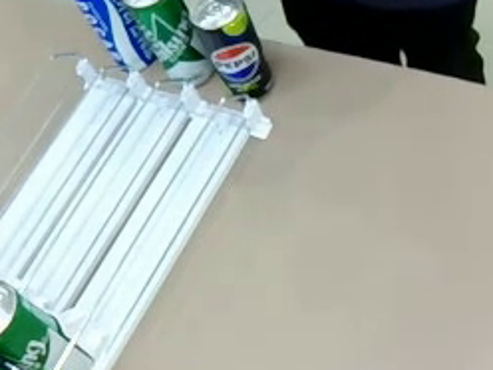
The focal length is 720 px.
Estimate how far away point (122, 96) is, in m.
0.787
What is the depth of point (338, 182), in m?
0.636
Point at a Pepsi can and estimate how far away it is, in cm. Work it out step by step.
Position in the image: (221, 18)
Edges: (208, 55), (258, 34)
Apparent size = √((258 − 208)² + (55 − 34)²) = 54 px
Actual size ≈ 5.1 cm
Distance = focal length × actual size / apparent size = 720 × 5.1 / 54 = 68.0 cm
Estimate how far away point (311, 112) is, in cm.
68.7
